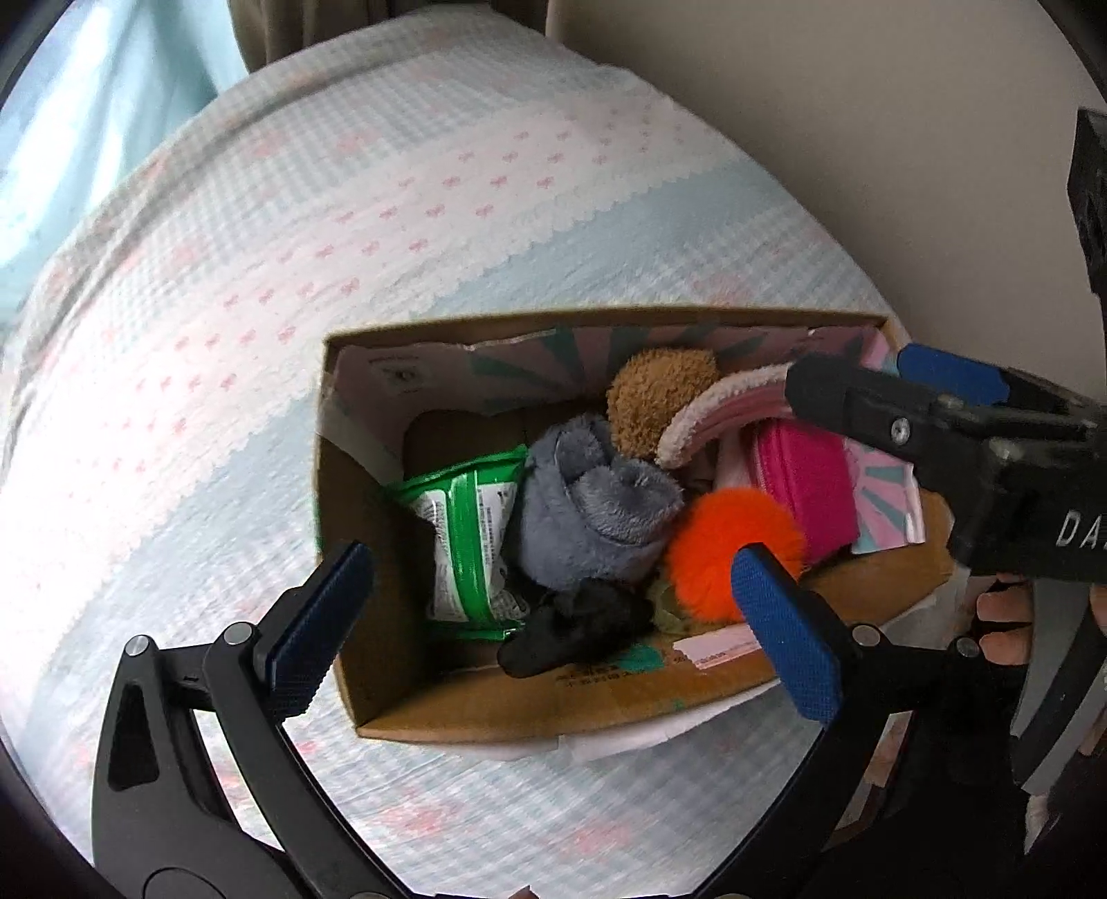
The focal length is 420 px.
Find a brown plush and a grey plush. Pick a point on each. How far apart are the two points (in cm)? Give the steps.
Brown plush: pixel (659, 382), depth: about 17.6 cm
Grey plush: pixel (597, 513), depth: about 16.7 cm
Offset across the image: about 6.0 cm
Depth offset = 17.6 - 16.7 = 0.9 cm
Distance = sqrt(offset across the image^2 + depth offset^2) = sqrt(6.0^2 + 0.9^2) = 6.1 cm
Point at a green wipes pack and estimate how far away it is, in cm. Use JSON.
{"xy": [467, 501], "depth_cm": 17.8}
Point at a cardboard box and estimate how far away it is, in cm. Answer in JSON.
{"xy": [394, 694], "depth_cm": 14.4}
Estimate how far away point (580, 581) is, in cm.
16.9
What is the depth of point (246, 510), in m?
0.219
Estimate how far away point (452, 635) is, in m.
0.196
